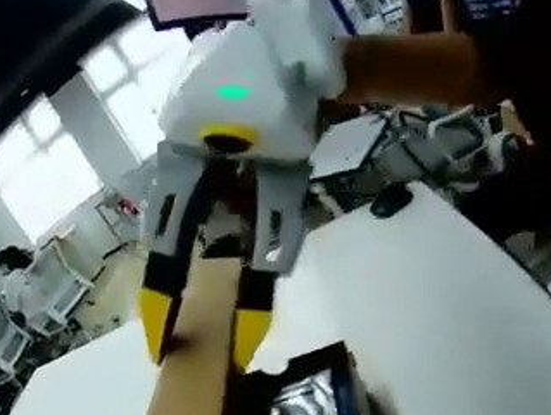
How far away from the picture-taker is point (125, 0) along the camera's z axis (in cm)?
286.1

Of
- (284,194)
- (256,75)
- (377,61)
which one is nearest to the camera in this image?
(256,75)

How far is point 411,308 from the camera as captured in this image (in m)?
0.459

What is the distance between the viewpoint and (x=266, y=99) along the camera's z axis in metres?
0.148

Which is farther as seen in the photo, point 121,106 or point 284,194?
point 121,106

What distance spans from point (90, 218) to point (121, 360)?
428.0 centimetres

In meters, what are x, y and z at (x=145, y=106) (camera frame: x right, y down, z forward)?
(-1.513, -1.278, 4.120)

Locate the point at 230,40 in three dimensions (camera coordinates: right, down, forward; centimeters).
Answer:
(-1.7, -7.6, 15.2)

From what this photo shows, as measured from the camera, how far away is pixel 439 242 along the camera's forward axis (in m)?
0.549

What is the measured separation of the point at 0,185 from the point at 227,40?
5.470m

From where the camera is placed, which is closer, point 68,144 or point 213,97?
point 213,97

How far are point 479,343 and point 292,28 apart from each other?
38.0 centimetres

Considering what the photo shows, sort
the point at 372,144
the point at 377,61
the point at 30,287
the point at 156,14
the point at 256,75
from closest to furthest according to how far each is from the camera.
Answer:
the point at 256,75, the point at 377,61, the point at 156,14, the point at 372,144, the point at 30,287

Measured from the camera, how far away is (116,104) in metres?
4.070

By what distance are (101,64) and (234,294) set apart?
15.035 ft

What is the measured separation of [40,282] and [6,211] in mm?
2694

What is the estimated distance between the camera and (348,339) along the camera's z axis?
1.536 feet

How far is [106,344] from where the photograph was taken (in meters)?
0.802

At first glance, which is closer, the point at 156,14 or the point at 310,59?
the point at 310,59

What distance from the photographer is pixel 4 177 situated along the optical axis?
13.320ft

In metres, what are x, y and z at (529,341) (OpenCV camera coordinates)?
(0.292, 0.128, 0.314)

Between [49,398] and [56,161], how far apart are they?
4290 millimetres

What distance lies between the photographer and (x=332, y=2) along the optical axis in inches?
148.62
